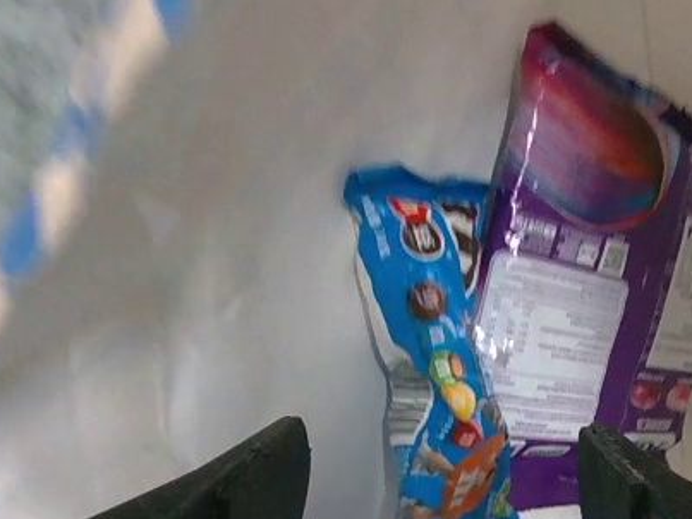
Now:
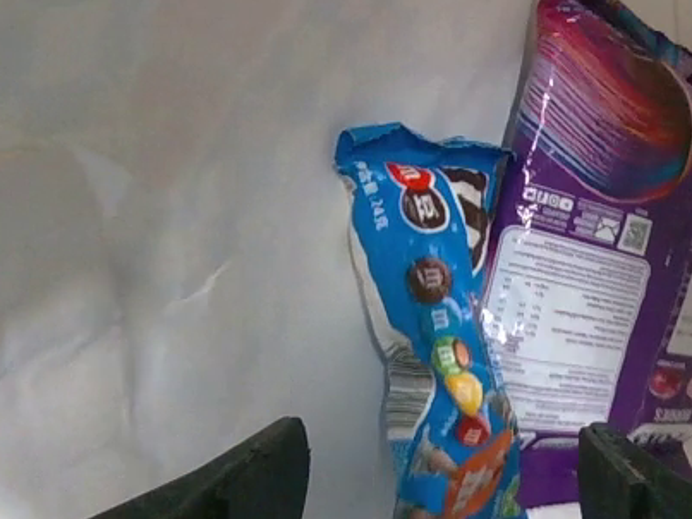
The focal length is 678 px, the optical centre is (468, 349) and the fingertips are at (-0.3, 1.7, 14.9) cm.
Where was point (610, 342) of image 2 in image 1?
[592, 357]
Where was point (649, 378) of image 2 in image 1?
[631, 390]
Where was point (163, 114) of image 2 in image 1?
[203, 161]
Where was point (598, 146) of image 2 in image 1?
[577, 180]
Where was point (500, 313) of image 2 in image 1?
[491, 330]
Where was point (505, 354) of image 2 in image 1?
[496, 368]
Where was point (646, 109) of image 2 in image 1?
[620, 145]
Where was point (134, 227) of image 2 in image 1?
[176, 258]
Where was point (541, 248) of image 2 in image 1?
[528, 271]
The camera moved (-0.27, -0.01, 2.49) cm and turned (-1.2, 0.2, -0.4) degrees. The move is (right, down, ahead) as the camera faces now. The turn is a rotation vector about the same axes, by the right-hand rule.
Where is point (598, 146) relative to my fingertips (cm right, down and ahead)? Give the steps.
Match in image 1: (577, 180)
Lens distortion: small
With the camera's turn undone = (577, 180) rotated by (1.2, -0.2, 0.4) degrees = (576, 166)
Parallax in x = 576 - 598 = -22 px
Pixels from centre = 576 - 468 = 108 px
Depth = (focal length * move right - pixels from centre * move ahead) / parallax = (678 * (-0.27) - 108 * 2.49) / (-22) = (-183.06 - 268.92) / (-22) = -451.98 / (-22) = 20.5 cm
Right of the camera = (x - centre x) * depth / focal length = (598 - 468) * 20.5 / 678 = 3.9 cm
Down from the camera = (y - centre y) * depth / focal length = (146 - 349) * 20.5 / 678 = -6.1 cm
From the fingertips = (right, down, depth) - fingertips = (3.9, -6.1, 20.5) - (-0.3, 1.7, 14.9) = (4.2, -7.8, 5.6) cm
Would the fingertips close on that exact spot? no
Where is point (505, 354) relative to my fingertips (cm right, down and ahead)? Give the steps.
Match in image 1: (496, 368)
Lens distortion: small, but the shift is too small to rely on once the turn is undone
Depth by eye ~ 20.6 cm
Right of the camera = (x - centre x) * depth / focal length = (505 - 468) * 20.6 / 678 = 1.1 cm
Down from the camera = (y - centre y) * depth / focal length = (354 - 349) * 20.6 / 678 = 0.2 cm
From the fingertips = (right, down, depth) - fingertips = (1.1, 0.2, 20.6) - (-0.3, 1.7, 14.9) = (1.4, -1.5, 5.7) cm
Would the fingertips close on that exact spot? no
